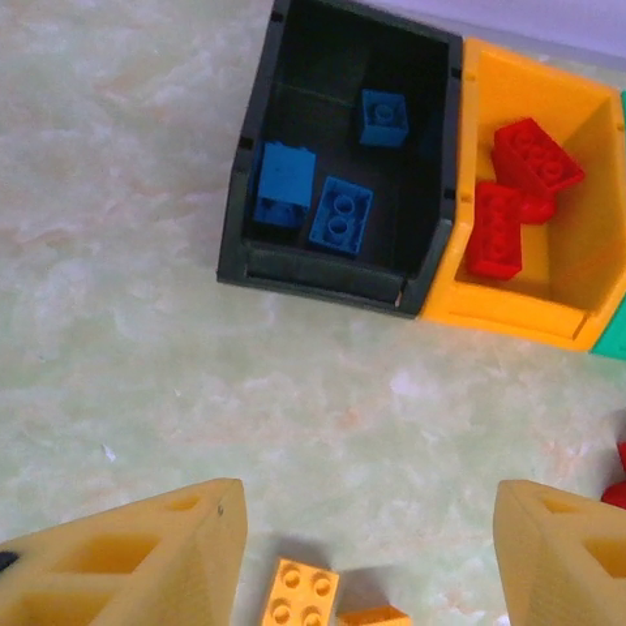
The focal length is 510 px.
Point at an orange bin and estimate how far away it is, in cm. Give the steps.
Location: (582, 261)
Endpoints: (523, 336), (565, 72)
Apparent span = sqrt((565 - 523)**2 + (336 - 72)**2) = 267 px
Actual span ~ 18.2 cm
Distance from the camera = focal length * actual span / apparent span = 510 * 18.2 / 267 = 34.8 cm
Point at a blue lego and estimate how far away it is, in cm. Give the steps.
Location: (382, 118)
Endpoints: (381, 145), (386, 93)
Apparent span = sqrt((386 - 381)**2 + (145 - 93)**2) = 52 px
Actual span ~ 3.8 cm
Distance from the camera = focal length * actual span / apparent span = 510 * 3.8 / 52 = 37.3 cm
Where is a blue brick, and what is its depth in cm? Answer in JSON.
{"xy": [344, 202], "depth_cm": 33.0}
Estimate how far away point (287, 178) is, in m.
0.310
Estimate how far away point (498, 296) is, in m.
0.311
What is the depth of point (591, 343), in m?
0.332
